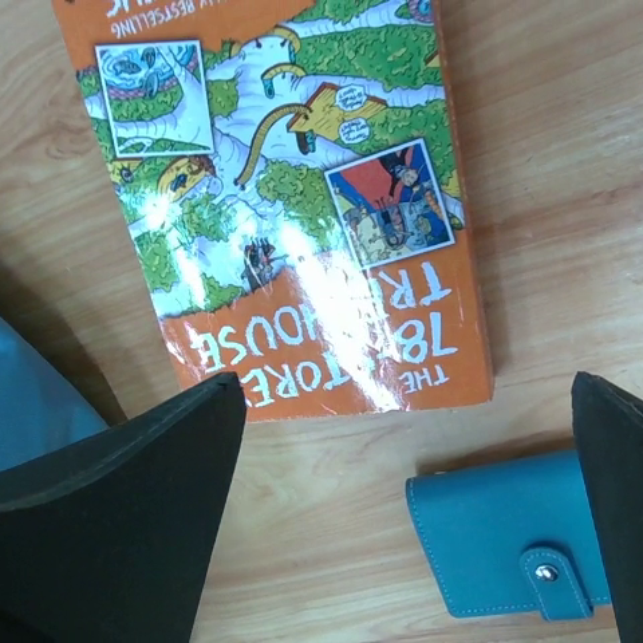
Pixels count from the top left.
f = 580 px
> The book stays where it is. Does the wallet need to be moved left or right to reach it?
left
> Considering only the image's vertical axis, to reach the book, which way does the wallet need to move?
up
